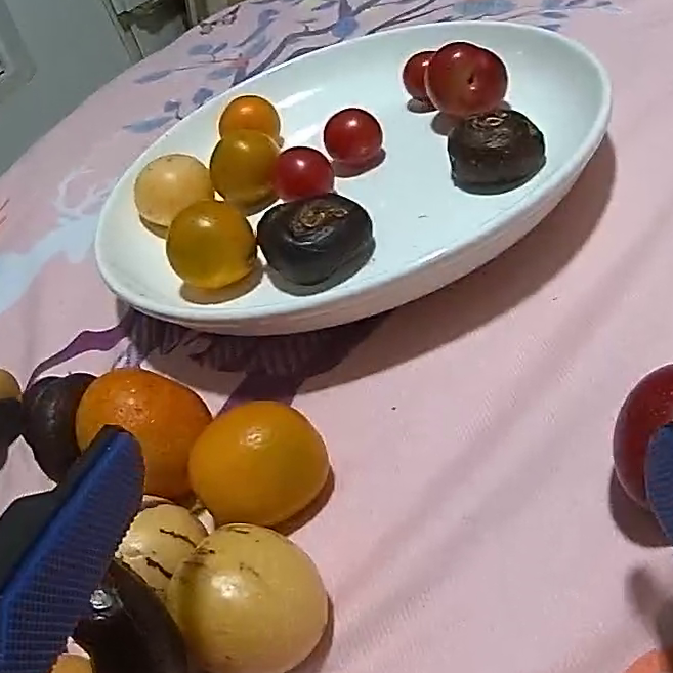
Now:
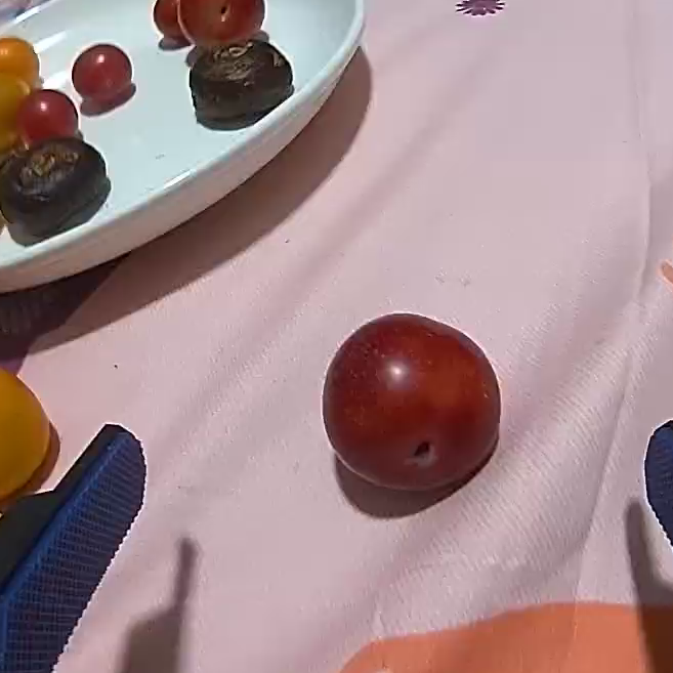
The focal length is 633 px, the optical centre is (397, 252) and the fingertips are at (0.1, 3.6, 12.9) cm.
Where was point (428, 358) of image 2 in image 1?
out of view
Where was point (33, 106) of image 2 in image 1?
[289, 163]
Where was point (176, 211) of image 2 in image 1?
[455, 268]
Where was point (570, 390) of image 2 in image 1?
out of view
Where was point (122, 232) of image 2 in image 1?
[404, 285]
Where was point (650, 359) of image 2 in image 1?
out of view
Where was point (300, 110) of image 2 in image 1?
[566, 178]
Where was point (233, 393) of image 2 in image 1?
[514, 435]
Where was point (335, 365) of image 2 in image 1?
[629, 406]
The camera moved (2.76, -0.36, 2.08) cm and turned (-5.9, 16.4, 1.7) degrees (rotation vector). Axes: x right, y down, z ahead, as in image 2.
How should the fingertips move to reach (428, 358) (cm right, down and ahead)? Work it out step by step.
In image 1: out of view, so can't triangulate
Depth by eye: about 12.7 cm
Right of the camera = (x - centre x) * depth / focal length = (428 - 397) * 12.7 / 633 = 0.6 cm
Down from the camera = (y - centre y) * depth / focal length = (358 - 252) * 12.7 / 633 = 2.1 cm
Offset = (right, down, depth) - fingertips = (0.6, 2.1, 12.7) - (0.1, 3.6, 12.9) = (0.5, -1.5, -0.2) cm
If I closed now, would that point be between the fingertips? maybe
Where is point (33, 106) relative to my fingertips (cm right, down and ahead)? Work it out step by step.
In image 1: (289, 163)
Lens distortion: too large to triangulate
Depth by eye: about 23.0 cm
Right of the camera: about -15.4 cm
Down from the camera: about -6.2 cm
Offset = (right, down, depth) - fingertips = (-15.4, -6.2, 23.0) - (0.1, 3.6, 12.9) = (-15.5, -9.8, 10.1) cm
If I closed now, would that point be between the fingertips? no
